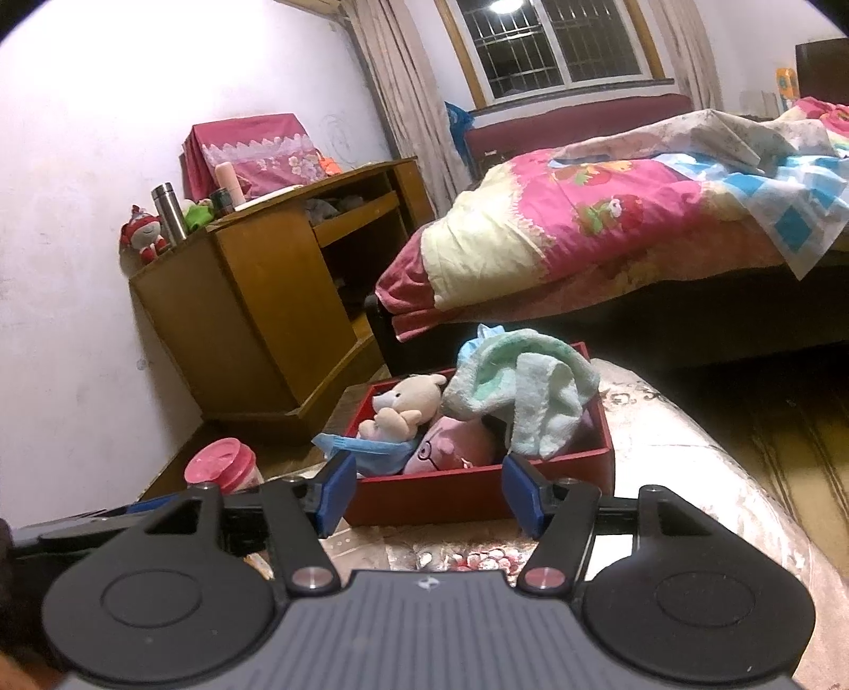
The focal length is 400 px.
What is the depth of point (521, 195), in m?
0.615
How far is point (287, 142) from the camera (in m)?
1.444
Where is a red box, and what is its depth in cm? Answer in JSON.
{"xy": [452, 494], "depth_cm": 34.7}
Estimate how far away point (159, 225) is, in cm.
91.0
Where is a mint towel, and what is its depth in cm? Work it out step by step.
Position in the image: (523, 377)
Edges: (504, 420), (551, 337)
Apparent span = √((551 − 504)² + (420 − 337)²) = 95 px
Actual span ≈ 8.8 cm
Depth = focal length × actual span / apparent span = 400 × 8.8 / 95 = 37.1 cm
